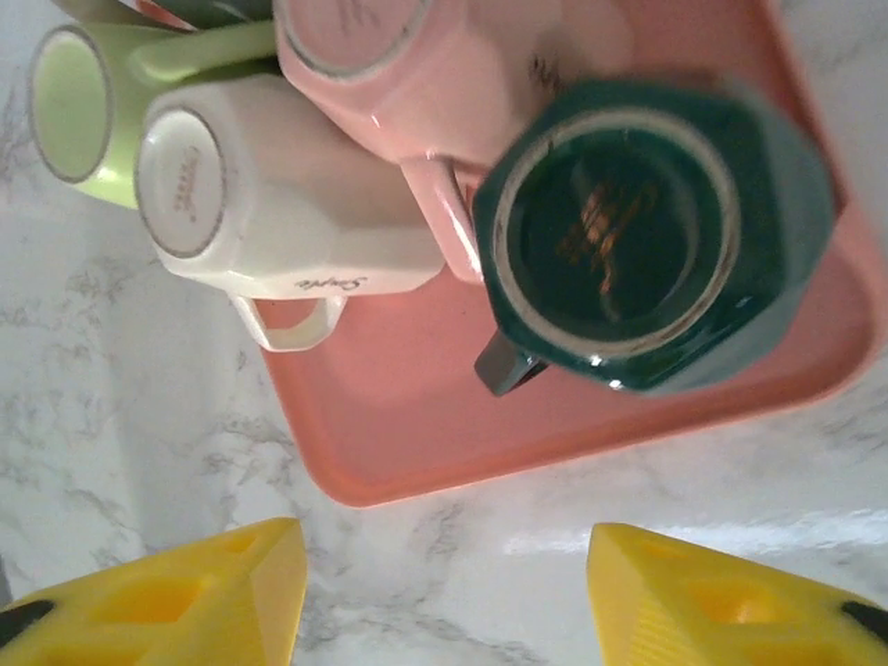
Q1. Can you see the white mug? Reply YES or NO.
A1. YES.

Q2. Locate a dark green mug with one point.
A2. [645, 229]

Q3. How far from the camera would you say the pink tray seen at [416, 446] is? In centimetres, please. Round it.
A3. 27 centimeters.

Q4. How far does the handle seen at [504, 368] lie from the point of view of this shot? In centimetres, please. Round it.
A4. 17 centimeters.

